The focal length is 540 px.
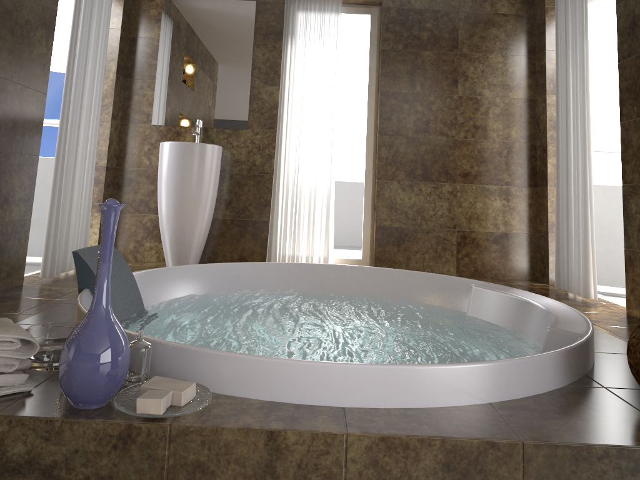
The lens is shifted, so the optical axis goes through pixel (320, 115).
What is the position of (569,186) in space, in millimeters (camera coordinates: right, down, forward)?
(1673, 475, 3628)

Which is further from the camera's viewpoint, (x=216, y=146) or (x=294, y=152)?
(x=294, y=152)

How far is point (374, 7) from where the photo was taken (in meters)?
4.62

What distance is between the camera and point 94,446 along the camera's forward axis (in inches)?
40.0

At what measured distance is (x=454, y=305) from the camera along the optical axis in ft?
8.24

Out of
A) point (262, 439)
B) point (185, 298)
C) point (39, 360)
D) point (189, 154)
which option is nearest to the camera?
point (262, 439)

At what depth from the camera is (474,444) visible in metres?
1.02

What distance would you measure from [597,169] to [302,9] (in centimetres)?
257

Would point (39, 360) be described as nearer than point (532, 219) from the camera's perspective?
Yes

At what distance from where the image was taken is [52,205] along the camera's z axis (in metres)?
3.17

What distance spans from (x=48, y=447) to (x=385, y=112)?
3561mm

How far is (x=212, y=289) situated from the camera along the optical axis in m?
2.57

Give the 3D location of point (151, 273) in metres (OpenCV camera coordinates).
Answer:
(-0.74, 0.69, 2.36)

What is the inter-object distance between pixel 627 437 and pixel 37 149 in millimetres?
3018

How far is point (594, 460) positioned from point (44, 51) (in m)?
3.11

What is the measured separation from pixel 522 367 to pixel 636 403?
0.90 ft

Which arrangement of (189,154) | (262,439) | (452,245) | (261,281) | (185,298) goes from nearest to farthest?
(262,439), (185,298), (261,281), (189,154), (452,245)

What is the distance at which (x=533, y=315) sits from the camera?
2035mm

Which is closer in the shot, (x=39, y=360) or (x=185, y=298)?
(x=39, y=360)

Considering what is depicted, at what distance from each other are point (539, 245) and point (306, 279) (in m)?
2.25

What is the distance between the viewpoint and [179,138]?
4.32m

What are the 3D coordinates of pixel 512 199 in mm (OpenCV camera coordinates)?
(1517, 662, 4264)

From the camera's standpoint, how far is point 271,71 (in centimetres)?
440
